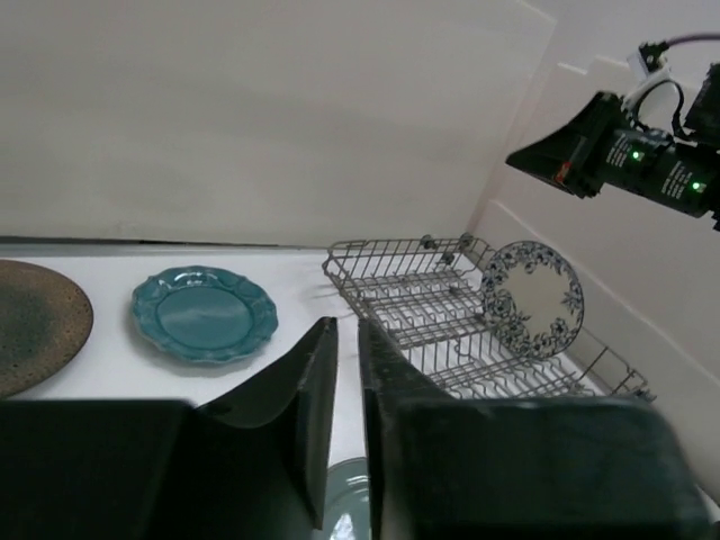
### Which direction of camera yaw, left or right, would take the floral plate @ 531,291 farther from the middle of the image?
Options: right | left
left

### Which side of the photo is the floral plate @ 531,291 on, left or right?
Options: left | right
right

